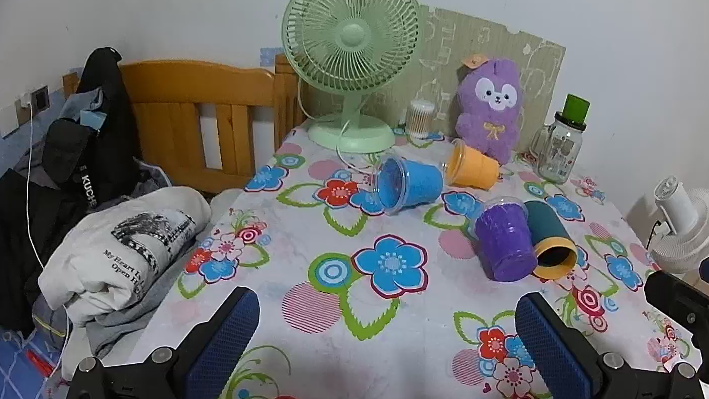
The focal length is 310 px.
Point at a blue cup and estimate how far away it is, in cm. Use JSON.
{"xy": [403, 182], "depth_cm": 38.0}
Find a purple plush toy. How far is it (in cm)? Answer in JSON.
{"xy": [489, 94], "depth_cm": 57.1}
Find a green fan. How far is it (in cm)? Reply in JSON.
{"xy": [350, 25], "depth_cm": 39.3}
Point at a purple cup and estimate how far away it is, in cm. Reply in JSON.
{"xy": [501, 228], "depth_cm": 33.5}
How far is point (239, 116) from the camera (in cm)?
67.0
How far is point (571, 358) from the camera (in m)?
0.069
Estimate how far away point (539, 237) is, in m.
0.338
